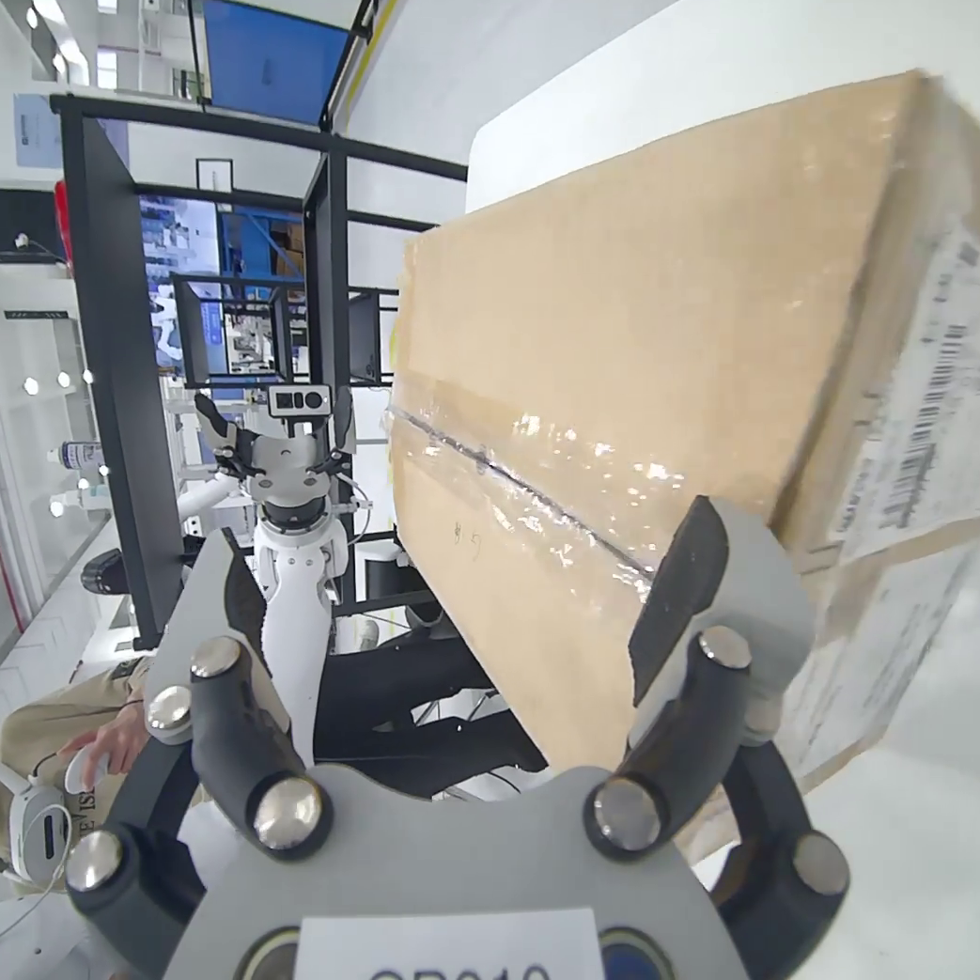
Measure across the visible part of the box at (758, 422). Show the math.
Actual span ≈ 14.8 cm
Edge pixels: (592, 166), (857, 575)
Span in pixels = sqrt((857 - 592)^2 + (575 - 166)^2) = 487 px
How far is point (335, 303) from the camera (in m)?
0.726
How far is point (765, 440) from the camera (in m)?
0.103
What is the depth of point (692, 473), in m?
0.115
